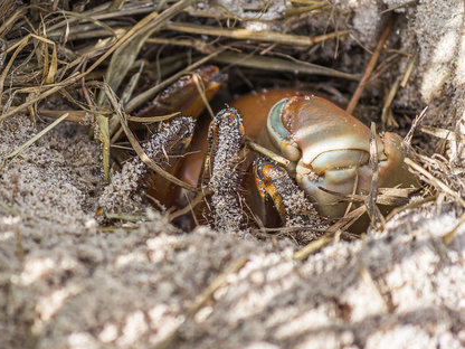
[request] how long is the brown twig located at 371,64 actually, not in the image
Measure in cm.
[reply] 4.0
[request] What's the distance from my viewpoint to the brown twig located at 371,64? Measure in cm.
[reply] 27.7
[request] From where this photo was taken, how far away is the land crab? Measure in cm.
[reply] 24.5
